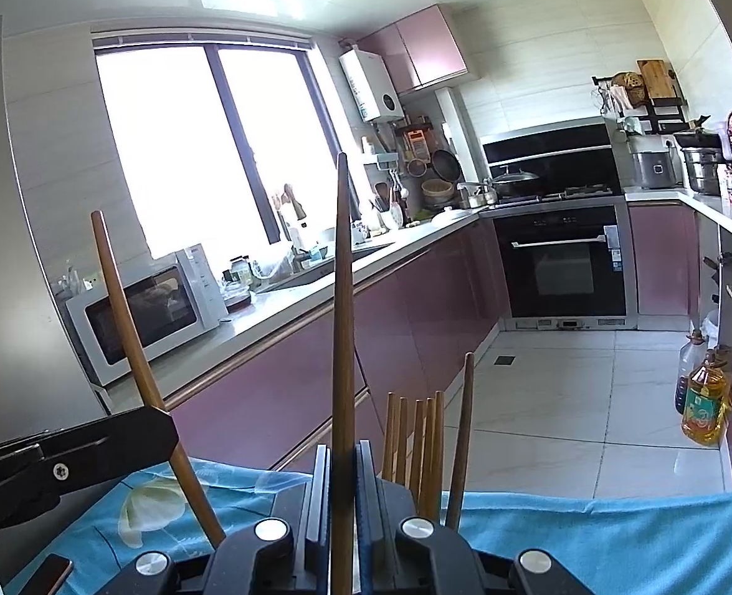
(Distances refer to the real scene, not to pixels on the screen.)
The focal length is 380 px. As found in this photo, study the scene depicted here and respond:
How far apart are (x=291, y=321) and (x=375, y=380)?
1.383 ft

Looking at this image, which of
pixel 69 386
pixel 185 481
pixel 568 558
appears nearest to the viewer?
pixel 185 481

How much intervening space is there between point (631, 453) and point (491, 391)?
78.5 cm

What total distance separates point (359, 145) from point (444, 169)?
2.250 ft

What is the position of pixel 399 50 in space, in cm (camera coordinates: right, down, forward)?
(26.4, -175.6, 229.1)

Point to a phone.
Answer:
(41, 586)

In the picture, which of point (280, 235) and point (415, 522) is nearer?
point (415, 522)

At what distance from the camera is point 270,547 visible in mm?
63

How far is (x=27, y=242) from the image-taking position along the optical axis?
0.45m

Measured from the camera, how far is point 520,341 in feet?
7.09

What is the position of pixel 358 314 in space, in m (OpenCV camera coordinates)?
(-0.024, 0.054, 1.249)

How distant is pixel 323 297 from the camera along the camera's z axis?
3.717ft

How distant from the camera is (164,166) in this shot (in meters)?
1.40

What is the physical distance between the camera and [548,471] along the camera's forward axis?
114.3 cm

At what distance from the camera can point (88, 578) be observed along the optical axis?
0.912 ft

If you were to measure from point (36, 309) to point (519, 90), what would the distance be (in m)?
2.76

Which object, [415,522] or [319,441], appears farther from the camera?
[319,441]

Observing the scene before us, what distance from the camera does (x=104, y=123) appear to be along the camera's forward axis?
1.10 m

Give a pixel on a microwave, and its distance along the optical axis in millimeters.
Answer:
[144,310], 863 millimeters
